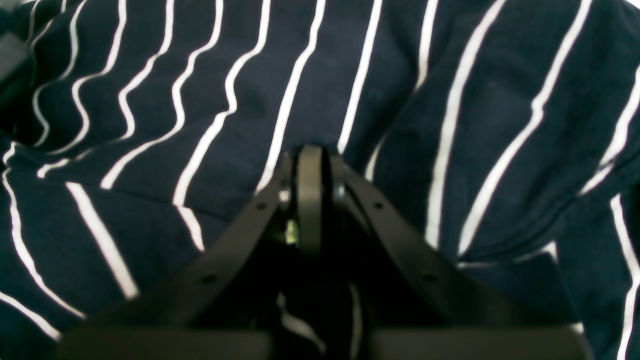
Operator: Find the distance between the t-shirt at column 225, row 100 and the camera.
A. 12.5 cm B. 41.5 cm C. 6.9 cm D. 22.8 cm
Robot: A.
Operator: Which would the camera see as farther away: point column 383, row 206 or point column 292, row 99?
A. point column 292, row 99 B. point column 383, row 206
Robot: A.
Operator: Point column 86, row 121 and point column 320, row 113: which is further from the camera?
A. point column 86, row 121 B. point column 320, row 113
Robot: A.
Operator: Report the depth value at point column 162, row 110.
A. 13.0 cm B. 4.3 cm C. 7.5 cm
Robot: A.
